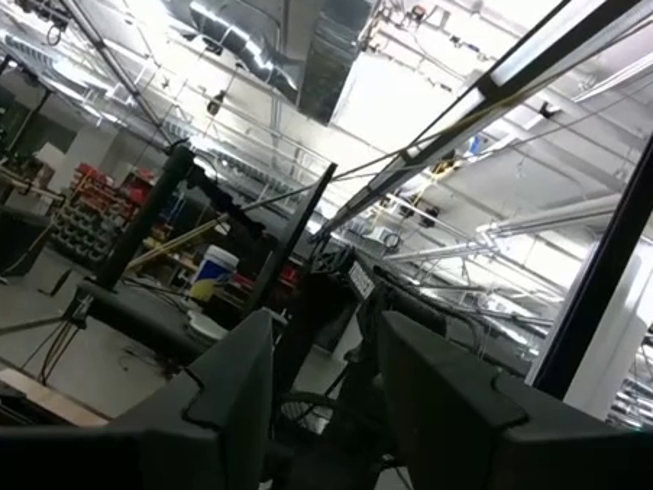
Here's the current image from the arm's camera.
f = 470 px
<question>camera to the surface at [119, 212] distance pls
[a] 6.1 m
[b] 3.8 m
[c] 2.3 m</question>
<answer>b</answer>
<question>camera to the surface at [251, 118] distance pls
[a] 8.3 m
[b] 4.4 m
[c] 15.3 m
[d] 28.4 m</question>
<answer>b</answer>
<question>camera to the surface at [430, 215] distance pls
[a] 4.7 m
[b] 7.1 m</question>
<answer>a</answer>
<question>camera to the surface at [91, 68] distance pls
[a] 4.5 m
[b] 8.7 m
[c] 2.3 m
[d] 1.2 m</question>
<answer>a</answer>
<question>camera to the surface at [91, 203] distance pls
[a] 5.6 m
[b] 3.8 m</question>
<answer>b</answer>
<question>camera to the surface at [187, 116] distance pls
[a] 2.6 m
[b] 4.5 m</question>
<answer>b</answer>
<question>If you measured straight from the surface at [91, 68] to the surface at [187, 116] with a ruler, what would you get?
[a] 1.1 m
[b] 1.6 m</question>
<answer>a</answer>
